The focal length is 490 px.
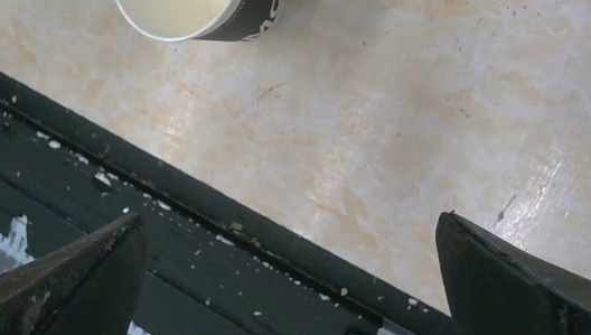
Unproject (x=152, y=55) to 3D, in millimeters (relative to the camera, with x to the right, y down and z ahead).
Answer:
(-122, -95, 412)

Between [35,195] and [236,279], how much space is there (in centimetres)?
21.5

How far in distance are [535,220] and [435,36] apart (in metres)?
0.15

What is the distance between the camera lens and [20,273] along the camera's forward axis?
0.10 m

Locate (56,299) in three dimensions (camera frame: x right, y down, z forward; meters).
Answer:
(-0.046, 0.025, 0.094)

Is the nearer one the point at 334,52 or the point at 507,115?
the point at 507,115

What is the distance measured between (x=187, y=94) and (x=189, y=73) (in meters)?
0.02

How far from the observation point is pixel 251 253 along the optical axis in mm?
406

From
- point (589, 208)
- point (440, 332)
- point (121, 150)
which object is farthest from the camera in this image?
point (121, 150)

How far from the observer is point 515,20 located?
32.5 centimetres

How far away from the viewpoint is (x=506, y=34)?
32.7 centimetres

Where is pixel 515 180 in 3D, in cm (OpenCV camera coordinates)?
(15.5, 0.9, 33.7)

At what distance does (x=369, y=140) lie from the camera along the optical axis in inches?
14.38

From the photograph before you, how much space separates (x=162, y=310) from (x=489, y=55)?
0.34 m

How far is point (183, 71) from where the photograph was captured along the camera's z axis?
40.5 cm

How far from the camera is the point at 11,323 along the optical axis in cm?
8.0

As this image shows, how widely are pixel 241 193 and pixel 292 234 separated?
5.4 cm

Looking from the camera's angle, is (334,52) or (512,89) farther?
(334,52)

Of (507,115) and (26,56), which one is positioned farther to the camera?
(26,56)

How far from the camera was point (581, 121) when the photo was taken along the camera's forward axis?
12.60 inches

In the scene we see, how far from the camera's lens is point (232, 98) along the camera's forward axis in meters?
0.40

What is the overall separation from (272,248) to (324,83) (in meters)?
0.14

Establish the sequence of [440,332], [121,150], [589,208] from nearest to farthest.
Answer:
[589,208] < [440,332] < [121,150]
